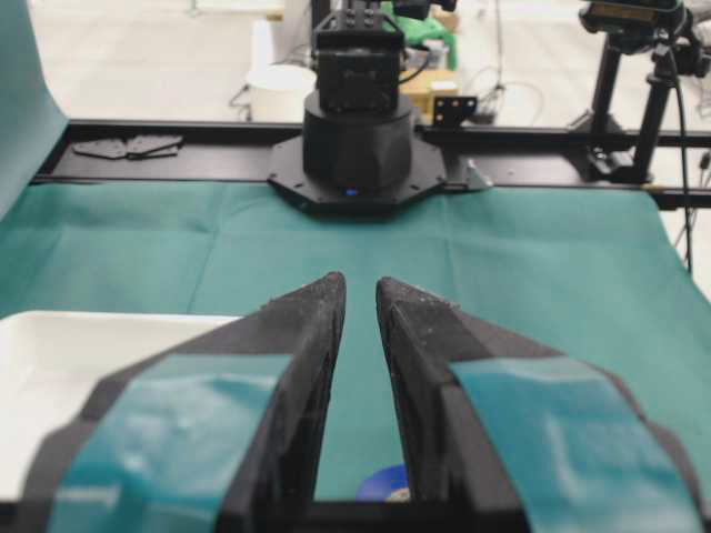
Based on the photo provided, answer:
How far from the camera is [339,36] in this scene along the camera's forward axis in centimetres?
73.0

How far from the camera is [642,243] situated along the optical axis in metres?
0.735

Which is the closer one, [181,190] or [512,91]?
[181,190]

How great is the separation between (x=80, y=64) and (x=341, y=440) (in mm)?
3469

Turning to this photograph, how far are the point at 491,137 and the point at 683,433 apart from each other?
1.745 feet

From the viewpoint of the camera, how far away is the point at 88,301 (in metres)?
0.638

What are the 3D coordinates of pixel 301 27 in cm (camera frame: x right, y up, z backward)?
(-19.0, 104.3, -314.6)

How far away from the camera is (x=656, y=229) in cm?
76.0

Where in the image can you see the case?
(66, 365)

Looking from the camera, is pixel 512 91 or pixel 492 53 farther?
pixel 492 53

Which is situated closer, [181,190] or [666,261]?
[666,261]

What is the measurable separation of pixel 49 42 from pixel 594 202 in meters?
3.728

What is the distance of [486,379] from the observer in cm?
8.9

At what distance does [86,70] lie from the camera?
3450mm

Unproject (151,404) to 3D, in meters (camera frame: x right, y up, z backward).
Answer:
(-0.023, -0.017, -0.084)

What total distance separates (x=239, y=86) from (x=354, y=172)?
2.640 meters

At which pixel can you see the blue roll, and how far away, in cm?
(384, 484), 44.6 cm

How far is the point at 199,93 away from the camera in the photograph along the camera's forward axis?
125.95 inches

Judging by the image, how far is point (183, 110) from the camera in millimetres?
3025
